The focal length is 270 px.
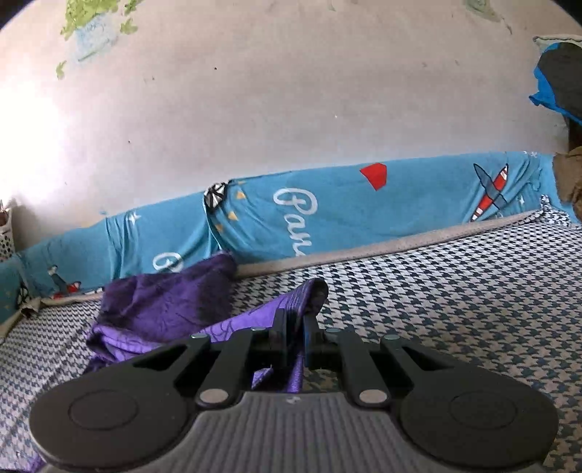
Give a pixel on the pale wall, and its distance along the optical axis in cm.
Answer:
[291,91], 55.7 cm

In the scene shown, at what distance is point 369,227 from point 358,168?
0.125 meters

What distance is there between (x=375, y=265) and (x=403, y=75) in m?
0.503

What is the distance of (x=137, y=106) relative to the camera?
1.756 feet

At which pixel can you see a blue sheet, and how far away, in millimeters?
[327, 211], 532 millimeters

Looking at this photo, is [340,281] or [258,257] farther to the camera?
[258,257]

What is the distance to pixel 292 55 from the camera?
20.70 inches

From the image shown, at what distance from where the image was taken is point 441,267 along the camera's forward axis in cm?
40.5

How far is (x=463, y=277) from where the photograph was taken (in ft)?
1.197

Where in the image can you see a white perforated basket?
(6, 233)

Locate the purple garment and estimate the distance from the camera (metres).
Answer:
[164,309], 0.342 metres

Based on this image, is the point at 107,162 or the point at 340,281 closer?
the point at 340,281

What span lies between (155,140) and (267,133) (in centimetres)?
28.1

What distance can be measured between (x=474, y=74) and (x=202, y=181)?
0.831 metres

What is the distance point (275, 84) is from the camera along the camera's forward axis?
0.549 m

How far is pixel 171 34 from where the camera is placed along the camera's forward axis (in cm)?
47.7

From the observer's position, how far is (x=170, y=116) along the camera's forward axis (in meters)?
0.554

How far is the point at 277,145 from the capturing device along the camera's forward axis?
1.958 feet

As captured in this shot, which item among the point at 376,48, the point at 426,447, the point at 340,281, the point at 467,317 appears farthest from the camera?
the point at 376,48

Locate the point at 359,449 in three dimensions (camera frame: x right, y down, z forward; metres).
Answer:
(0.012, 0.037, 0.040)

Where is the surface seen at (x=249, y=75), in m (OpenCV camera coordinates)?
(-0.104, -0.415, 0.538)
